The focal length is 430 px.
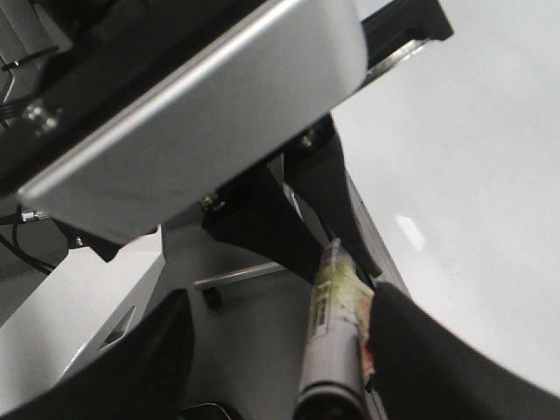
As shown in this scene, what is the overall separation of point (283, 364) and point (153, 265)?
723mm

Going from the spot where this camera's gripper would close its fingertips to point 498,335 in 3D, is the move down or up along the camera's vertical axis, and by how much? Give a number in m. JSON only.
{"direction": "down", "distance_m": 0.046}

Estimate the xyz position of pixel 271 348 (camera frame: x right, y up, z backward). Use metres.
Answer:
(-0.031, -0.386, -1.122)

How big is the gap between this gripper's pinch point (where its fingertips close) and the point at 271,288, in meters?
1.123

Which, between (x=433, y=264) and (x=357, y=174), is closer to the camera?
(x=433, y=264)

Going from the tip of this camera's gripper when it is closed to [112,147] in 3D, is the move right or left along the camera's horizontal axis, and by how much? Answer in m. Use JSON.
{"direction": "left", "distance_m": 0.024}

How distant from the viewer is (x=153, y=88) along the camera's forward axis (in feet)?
0.200

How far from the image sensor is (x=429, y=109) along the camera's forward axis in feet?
1.100

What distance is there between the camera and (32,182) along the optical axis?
0.062m

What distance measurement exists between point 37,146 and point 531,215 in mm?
272

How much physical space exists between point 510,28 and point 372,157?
0.135 meters

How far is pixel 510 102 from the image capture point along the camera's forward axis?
0.964ft

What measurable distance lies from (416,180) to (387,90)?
0.316 feet

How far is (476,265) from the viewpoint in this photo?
10.65 inches

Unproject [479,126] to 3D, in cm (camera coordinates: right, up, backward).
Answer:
(13.8, 5.2, -30.2)

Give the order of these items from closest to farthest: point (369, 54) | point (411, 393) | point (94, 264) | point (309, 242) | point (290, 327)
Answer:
1. point (411, 393)
2. point (369, 54)
3. point (309, 242)
4. point (94, 264)
5. point (290, 327)

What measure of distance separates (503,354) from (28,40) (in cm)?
40.6

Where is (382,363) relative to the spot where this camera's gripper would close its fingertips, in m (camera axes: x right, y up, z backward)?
(0.023, -0.007, 0.013)

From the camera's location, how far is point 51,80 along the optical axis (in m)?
0.082

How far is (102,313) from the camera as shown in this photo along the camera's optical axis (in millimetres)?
457

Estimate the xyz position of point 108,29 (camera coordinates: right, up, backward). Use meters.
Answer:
(-0.041, 0.040, -0.102)

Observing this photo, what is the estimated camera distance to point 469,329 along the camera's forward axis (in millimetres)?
261

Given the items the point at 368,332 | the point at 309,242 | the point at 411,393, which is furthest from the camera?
the point at 309,242

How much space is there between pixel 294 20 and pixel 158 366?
68 mm

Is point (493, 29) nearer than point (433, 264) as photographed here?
No

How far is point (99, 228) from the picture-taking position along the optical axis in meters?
0.071
